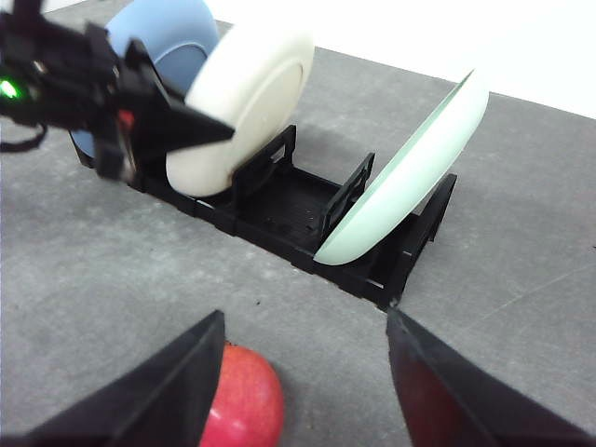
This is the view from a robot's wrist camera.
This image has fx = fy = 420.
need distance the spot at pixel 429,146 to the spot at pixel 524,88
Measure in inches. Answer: About 19.6 in
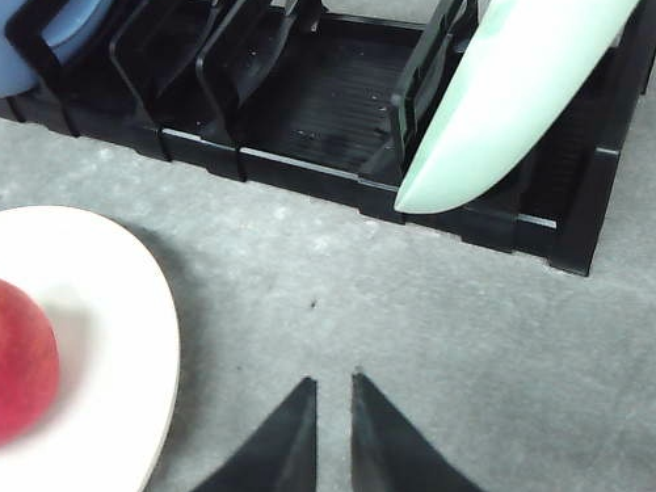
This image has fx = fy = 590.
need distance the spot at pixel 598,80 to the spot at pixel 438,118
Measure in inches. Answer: About 5.0 in
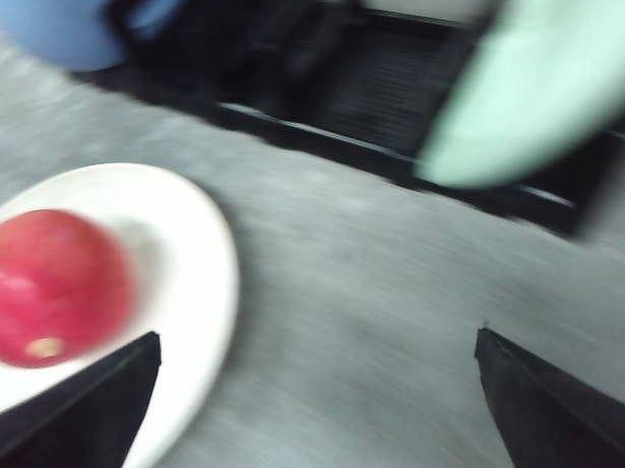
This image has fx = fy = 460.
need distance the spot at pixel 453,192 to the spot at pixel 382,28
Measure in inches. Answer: About 5.3 in
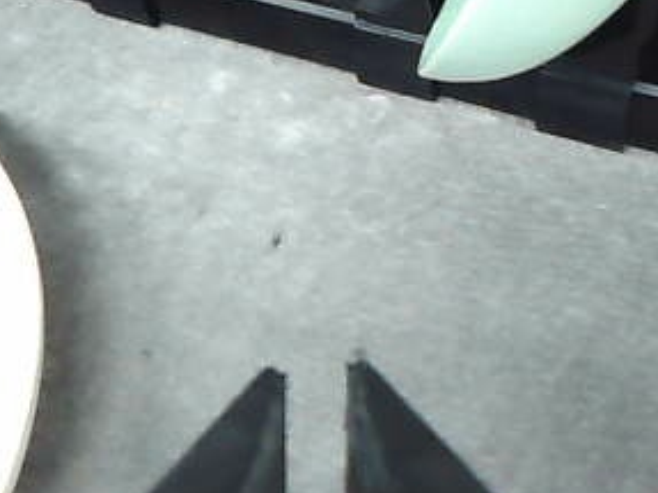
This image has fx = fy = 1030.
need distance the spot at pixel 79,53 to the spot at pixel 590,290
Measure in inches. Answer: About 6.6 in
